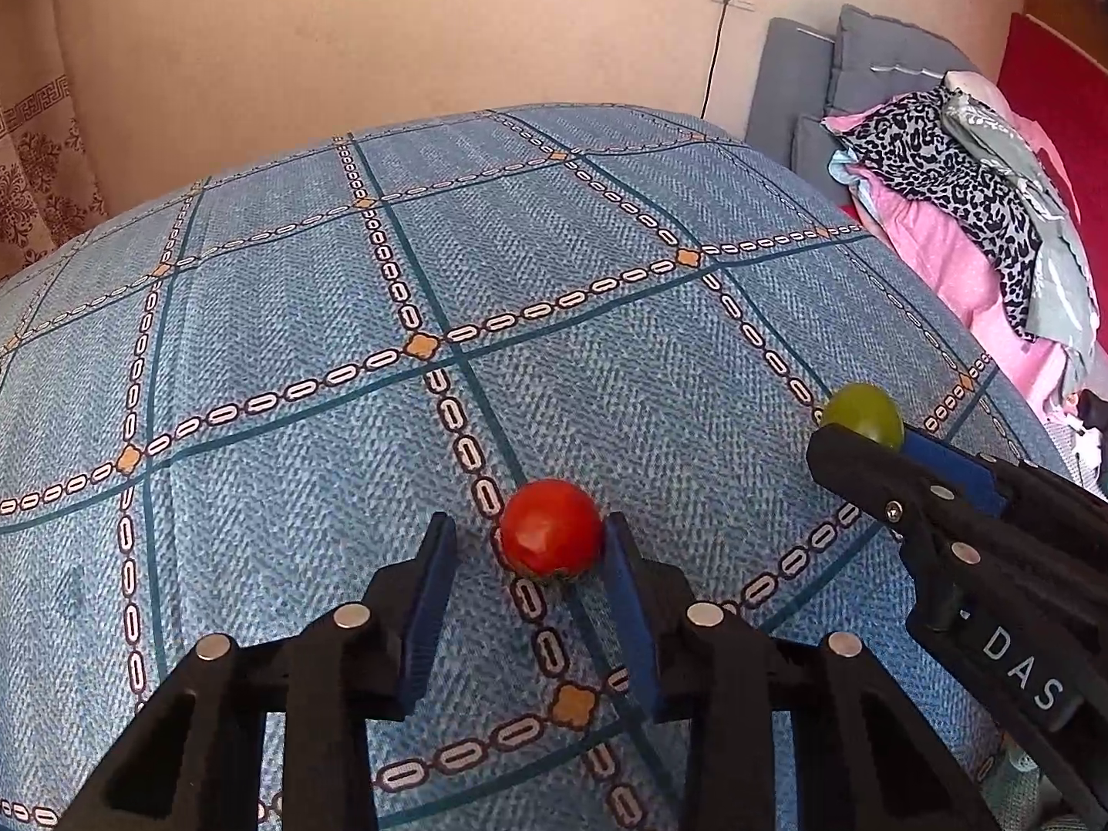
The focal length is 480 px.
The red tomato @ x=549, y=523 — how wide is it in reality? Reply in plain English.
The real width of the red tomato @ x=549, y=523 is roughly 26 millimeters.

How far into the scene is the green tomato @ x=861, y=408, counting from the camera? Reply in plain English.
From the viewpoint of this photo, the green tomato @ x=861, y=408 is 112 millimeters away.

